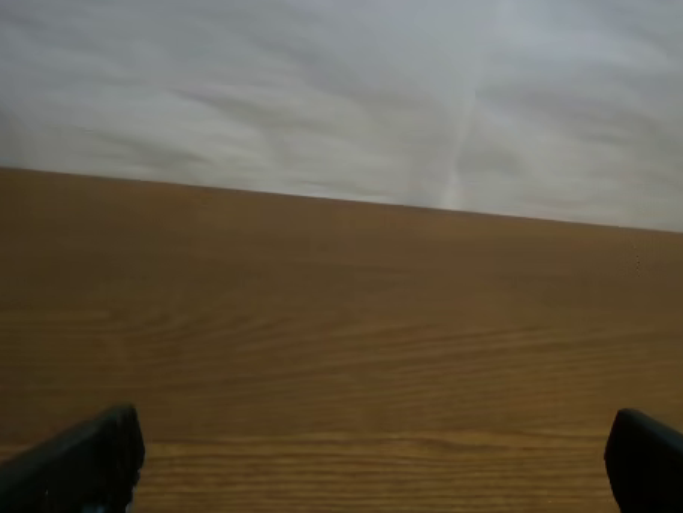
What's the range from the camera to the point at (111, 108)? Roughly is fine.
Roughly 56 centimetres from the viewpoint.
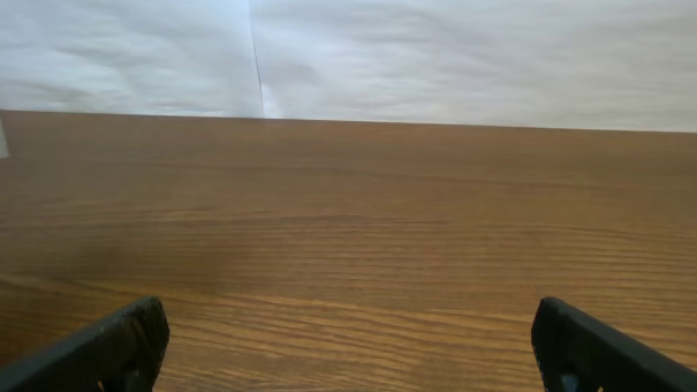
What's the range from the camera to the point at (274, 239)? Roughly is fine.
Roughly 39 centimetres from the viewpoint.
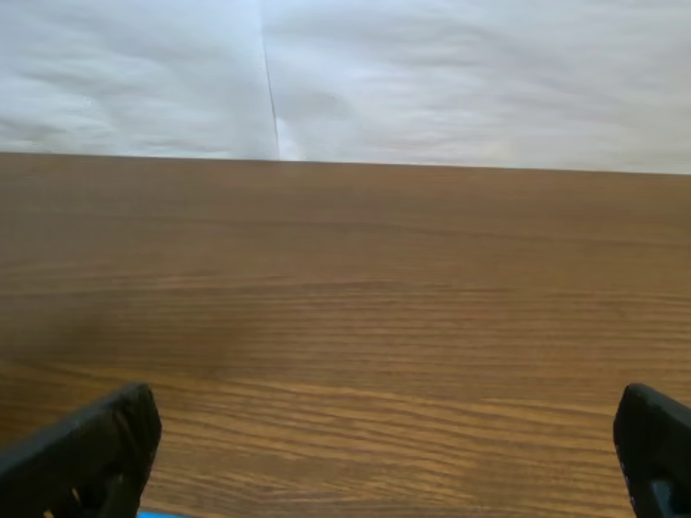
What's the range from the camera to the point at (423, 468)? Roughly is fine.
Roughly 27 centimetres from the viewpoint.
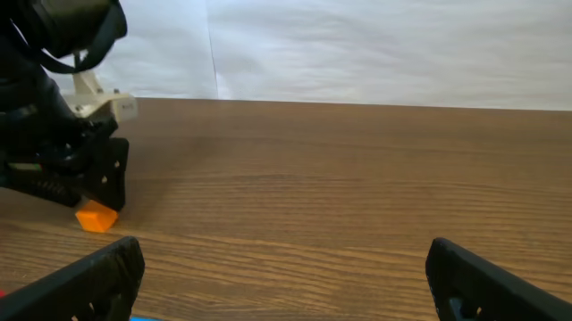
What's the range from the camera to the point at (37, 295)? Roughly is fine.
Roughly 6 centimetres from the viewpoint.
